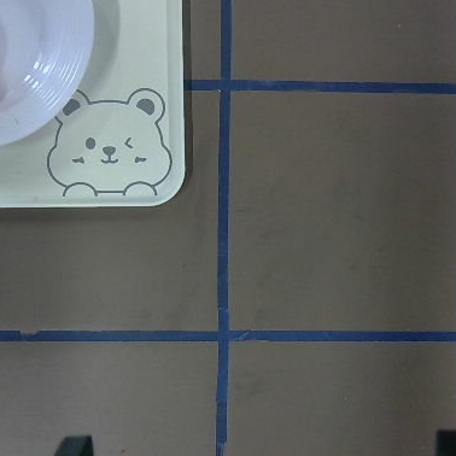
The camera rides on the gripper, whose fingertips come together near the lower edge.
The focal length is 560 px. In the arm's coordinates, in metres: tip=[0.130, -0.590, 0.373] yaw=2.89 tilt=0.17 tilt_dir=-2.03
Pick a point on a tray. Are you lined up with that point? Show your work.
Tray: at (127, 101)
Going straight down, the gripper lands at: (220, 327)
Offset right in the image ≈ -0.085 m
Offset up in the image ≈ 0.217 m
Image right, in the arm's axes = (cos(yaw), sin(yaw)) = (cos(2.89), sin(2.89)) = (-0.969, 0.249)
Image up, in the arm's axes = (-sin(yaw), cos(yaw)) = (-0.249, -0.969)
Move = offset right × image right + offset up × image up = -0.085 × (-0.969, 0.249) + 0.217 × (-0.249, -0.969) = (0.028, -0.231) m
Target = tip + move = (0.130, -0.590) + (0.028, -0.231) = (0.158, -0.821) m
Distance to move = √(0.028² + (-0.231)²) = 0.233 m
Lined up (within 0.02 m)? 0.233 ≥ 0.02, so no
